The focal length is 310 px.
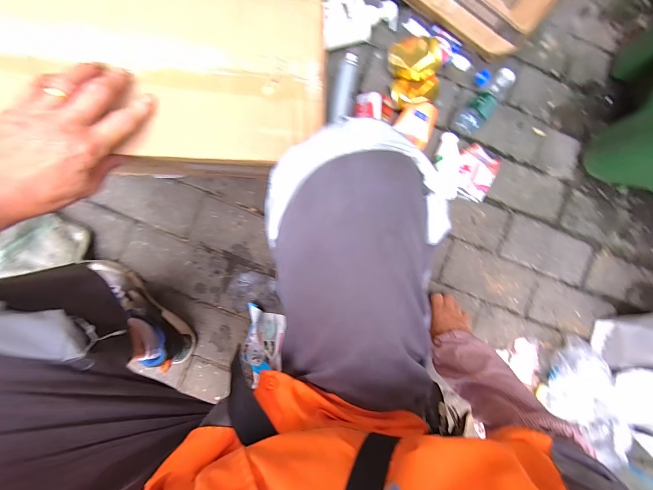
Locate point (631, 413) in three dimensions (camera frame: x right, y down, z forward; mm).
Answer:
(638, 352, 654)

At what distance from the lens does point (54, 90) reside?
283 mm

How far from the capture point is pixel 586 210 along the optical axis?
0.764 m

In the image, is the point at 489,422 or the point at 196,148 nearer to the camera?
the point at 196,148

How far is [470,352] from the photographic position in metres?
0.557

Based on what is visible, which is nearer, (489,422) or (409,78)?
(489,422)

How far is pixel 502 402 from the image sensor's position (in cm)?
43.2

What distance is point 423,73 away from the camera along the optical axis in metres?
0.681

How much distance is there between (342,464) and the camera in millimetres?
223

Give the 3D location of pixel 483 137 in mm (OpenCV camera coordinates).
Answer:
(380, -260, 760)

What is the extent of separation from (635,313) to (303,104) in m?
0.964

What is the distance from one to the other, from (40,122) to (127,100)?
78 mm

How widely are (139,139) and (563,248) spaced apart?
886 mm

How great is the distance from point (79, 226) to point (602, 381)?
1157mm

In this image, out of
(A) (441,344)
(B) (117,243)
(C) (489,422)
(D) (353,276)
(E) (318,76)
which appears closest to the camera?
(D) (353,276)

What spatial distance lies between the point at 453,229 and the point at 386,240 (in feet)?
1.818

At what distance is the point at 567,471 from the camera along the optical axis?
0.835 ft

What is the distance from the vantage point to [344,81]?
67.6 centimetres

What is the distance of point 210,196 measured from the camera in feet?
2.275

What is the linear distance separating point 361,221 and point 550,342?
79.1cm

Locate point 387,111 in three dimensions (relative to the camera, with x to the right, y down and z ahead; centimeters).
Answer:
(12.9, -28.5, 66.6)

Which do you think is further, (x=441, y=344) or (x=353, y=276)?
(x=441, y=344)

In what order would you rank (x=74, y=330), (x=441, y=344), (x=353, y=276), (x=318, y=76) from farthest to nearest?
(x=441, y=344) → (x=318, y=76) → (x=74, y=330) → (x=353, y=276)
